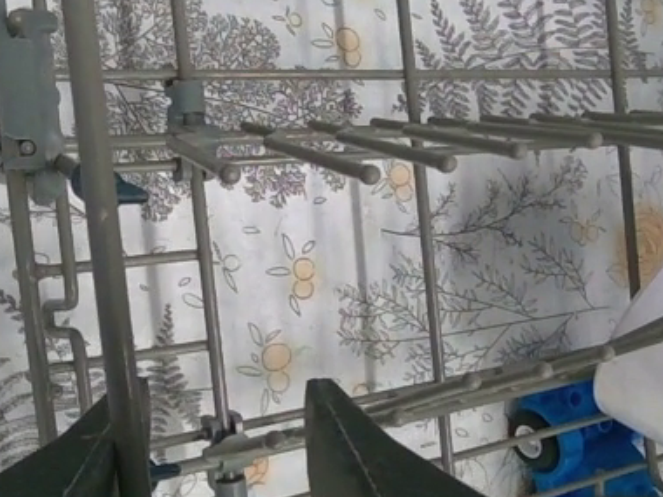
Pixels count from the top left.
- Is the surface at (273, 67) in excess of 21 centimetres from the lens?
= yes
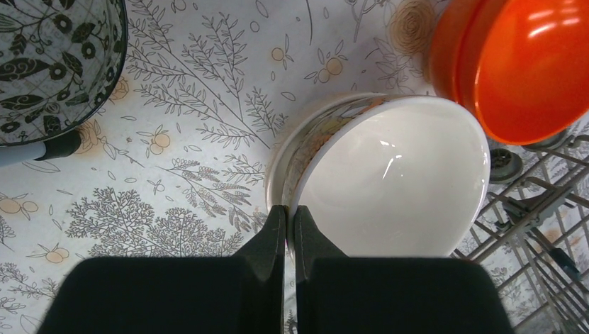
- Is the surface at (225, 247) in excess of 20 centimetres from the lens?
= yes
